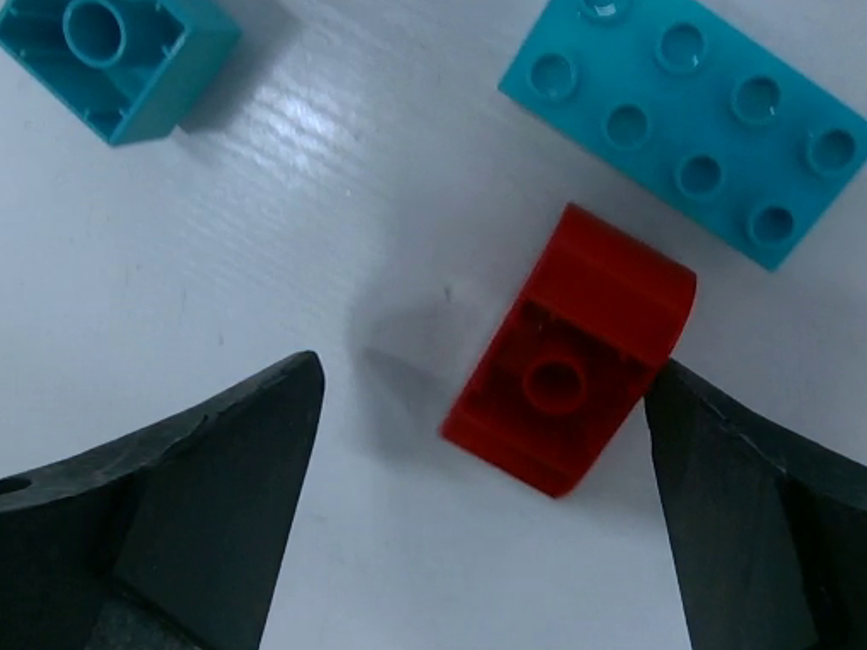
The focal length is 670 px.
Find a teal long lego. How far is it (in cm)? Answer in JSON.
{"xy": [693, 98], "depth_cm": 11.7}
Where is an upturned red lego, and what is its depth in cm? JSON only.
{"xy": [572, 354], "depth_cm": 13.7}
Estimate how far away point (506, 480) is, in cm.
16.9
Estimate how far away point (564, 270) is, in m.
0.133
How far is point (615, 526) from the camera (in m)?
0.169
